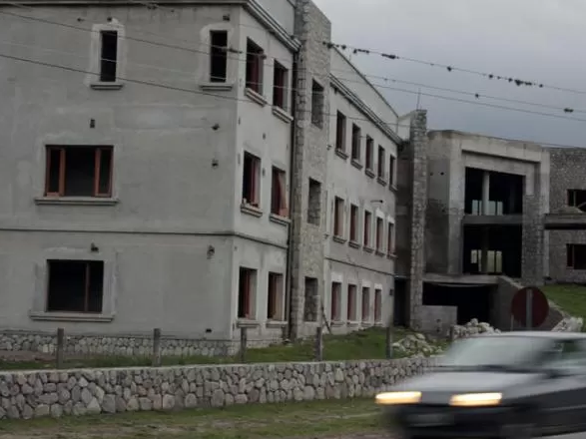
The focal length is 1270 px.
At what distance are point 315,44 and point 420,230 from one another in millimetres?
19717

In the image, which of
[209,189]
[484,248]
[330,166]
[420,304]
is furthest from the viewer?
[484,248]

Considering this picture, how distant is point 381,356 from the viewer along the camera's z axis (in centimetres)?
3619

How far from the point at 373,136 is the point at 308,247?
41.4 feet

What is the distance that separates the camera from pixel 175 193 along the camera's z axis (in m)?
34.1

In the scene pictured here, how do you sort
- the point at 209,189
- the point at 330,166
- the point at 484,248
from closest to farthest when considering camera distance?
the point at 209,189, the point at 330,166, the point at 484,248

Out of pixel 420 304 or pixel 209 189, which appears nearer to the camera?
pixel 209 189

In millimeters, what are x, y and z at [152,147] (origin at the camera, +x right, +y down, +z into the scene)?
(-3799, -1953, 34228)

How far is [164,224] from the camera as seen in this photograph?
3410 cm

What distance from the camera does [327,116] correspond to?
4297 cm

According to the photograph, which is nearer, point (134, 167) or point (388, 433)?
point (388, 433)

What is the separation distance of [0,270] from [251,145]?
7698 mm

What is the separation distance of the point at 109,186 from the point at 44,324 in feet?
13.6

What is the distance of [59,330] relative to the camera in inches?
852

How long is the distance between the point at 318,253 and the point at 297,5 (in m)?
8.22

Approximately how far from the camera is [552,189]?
2799 inches

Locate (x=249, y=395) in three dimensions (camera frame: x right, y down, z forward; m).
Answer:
(-0.84, 3.35, 24.21)

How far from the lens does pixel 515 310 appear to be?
23634 mm

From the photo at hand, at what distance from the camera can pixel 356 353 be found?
118 feet

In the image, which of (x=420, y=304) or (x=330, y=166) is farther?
(x=420, y=304)

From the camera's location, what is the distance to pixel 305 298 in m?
42.1

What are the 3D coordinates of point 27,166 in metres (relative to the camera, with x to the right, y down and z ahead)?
(-7.28, -1.46, 34.72)

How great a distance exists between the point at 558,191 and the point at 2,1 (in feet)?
142
